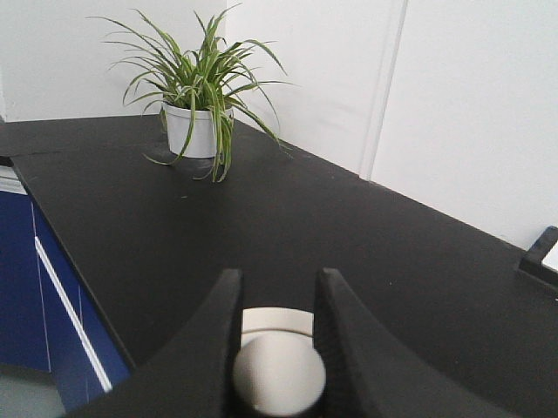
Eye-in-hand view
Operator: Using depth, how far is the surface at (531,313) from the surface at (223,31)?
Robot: 1.258 metres
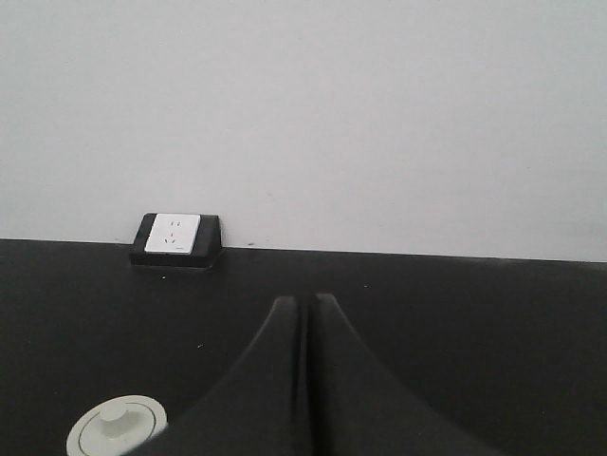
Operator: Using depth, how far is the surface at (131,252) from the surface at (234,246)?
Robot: 0.190 metres
